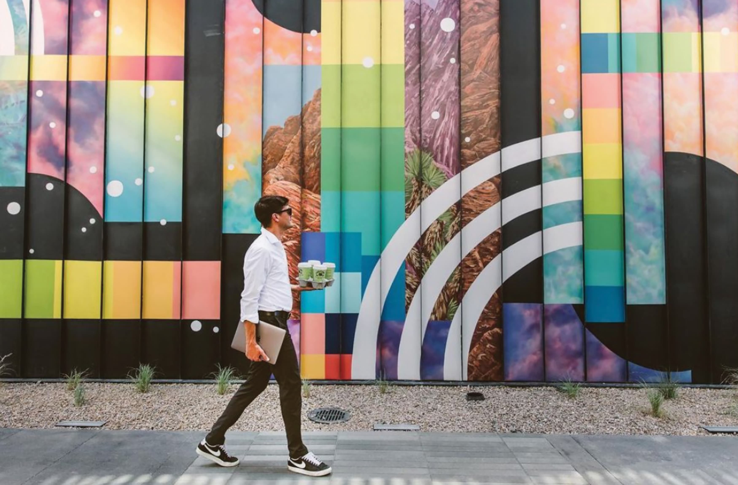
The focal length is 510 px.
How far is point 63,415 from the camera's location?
5500 mm

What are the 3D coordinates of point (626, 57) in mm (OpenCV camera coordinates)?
(3392, -2437, 6656)

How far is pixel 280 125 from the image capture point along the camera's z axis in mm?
6770

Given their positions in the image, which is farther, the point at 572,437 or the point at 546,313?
the point at 546,313

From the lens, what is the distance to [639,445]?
185 inches

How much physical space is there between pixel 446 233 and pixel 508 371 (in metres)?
1.98

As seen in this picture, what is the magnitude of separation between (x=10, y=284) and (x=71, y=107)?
2509 millimetres

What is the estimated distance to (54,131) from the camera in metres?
6.80

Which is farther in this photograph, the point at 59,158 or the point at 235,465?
the point at 59,158

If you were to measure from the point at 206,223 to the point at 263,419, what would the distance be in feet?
9.06

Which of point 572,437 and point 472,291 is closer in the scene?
point 572,437

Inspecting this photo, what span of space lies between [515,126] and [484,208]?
1.17 m

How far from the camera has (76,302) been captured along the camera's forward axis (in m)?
6.77

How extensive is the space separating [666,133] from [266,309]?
572cm

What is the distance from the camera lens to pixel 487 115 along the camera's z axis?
6746 mm

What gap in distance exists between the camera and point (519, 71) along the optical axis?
6734 millimetres

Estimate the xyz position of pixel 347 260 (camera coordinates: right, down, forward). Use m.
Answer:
(-0.28, 0.24, 6.70)

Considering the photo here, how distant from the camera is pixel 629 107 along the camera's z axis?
6.66 meters

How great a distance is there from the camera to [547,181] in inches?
263

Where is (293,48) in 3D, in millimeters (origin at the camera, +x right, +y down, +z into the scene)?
(-1017, -2602, 6789)

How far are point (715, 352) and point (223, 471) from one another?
623cm
